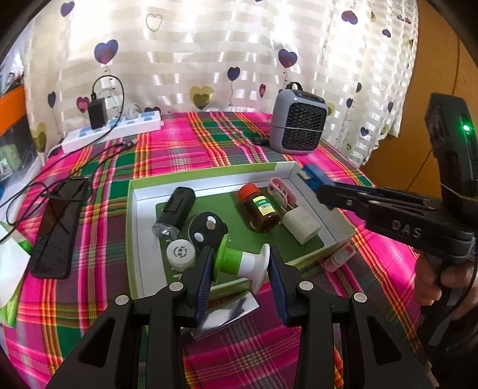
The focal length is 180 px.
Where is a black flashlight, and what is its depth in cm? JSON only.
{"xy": [174, 211], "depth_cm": 18.3}
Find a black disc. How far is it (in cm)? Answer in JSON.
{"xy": [206, 229], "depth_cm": 17.9}
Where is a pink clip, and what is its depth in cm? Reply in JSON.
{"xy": [280, 191], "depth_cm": 24.2}
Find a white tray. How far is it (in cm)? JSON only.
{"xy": [132, 214], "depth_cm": 17.8}
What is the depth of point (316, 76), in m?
0.447
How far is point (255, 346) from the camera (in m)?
0.124
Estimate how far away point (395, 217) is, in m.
0.077
